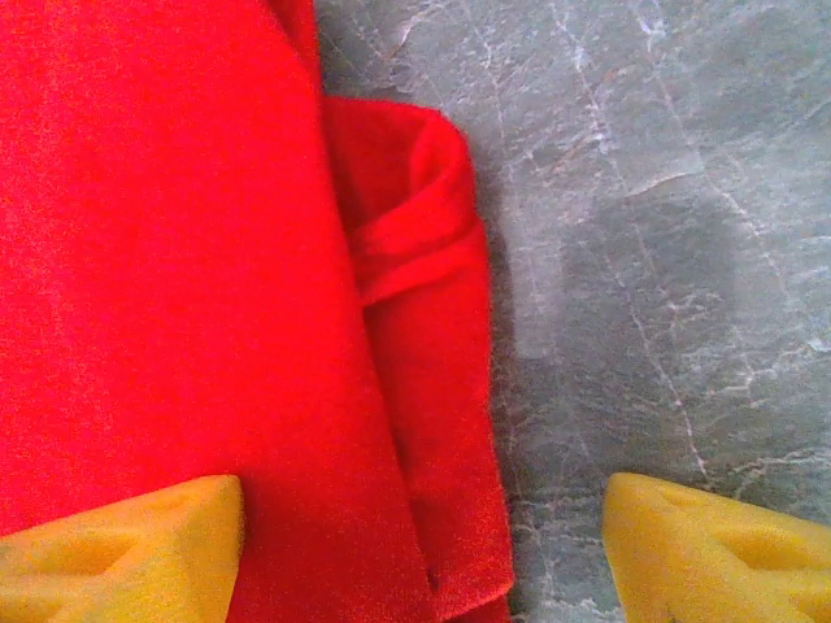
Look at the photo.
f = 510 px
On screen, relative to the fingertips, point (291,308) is higher.
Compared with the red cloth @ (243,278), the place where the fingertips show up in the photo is lower.
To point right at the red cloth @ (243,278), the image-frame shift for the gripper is up.
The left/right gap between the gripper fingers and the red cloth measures 3.5 centimeters to the left.
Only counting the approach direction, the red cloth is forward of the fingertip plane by 2.4 centimeters.
